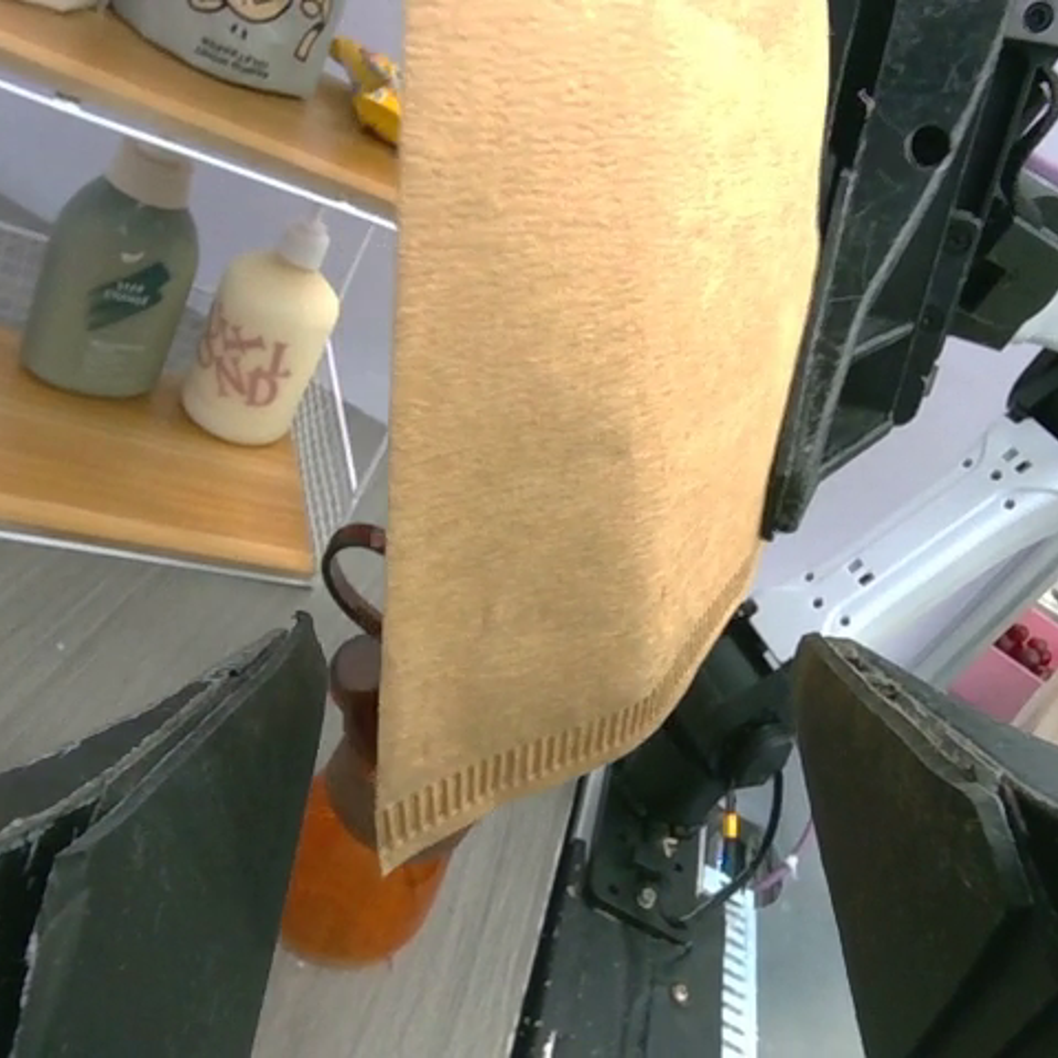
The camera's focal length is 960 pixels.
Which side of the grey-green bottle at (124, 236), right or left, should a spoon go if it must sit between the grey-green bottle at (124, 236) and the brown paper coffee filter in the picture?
right
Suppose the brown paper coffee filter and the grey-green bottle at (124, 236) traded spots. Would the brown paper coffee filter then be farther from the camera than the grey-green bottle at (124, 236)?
yes
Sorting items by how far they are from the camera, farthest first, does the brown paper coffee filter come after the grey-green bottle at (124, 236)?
yes
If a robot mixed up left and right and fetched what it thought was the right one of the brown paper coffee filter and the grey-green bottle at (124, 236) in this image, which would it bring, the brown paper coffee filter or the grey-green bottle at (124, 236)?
the grey-green bottle
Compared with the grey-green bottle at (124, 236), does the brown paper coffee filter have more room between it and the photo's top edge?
yes
